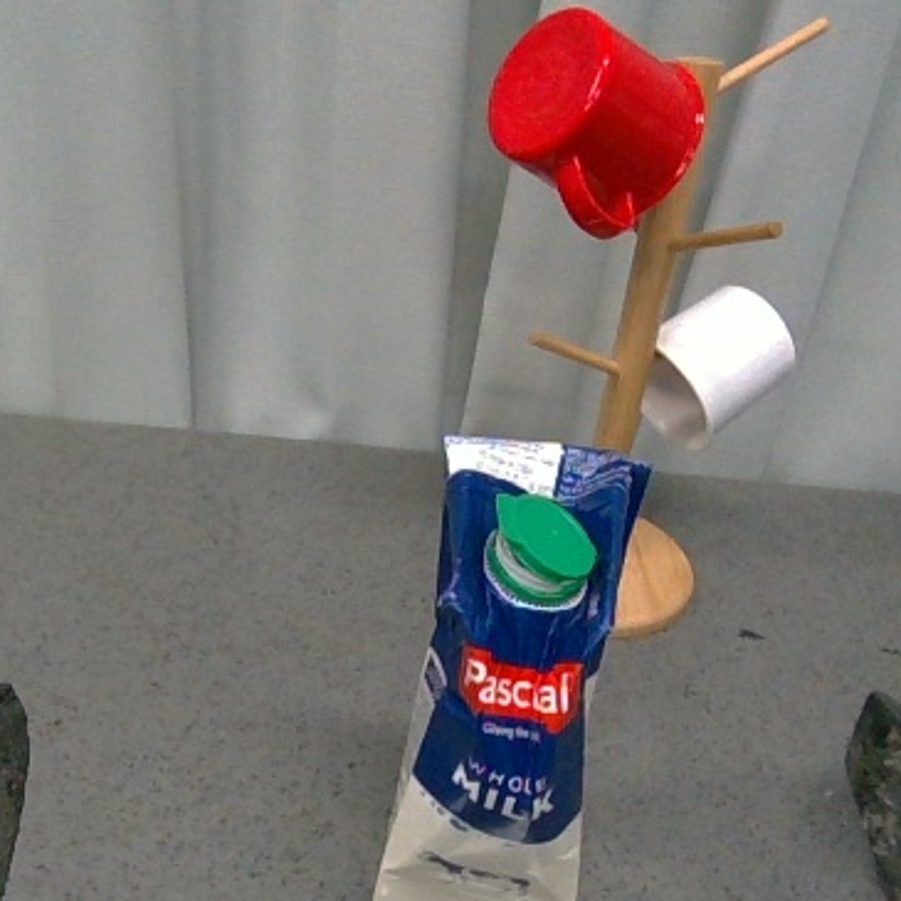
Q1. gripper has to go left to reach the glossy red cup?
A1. nope

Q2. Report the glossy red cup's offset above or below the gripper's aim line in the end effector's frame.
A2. 0.018 m up

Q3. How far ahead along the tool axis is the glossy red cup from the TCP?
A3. 0.350 m

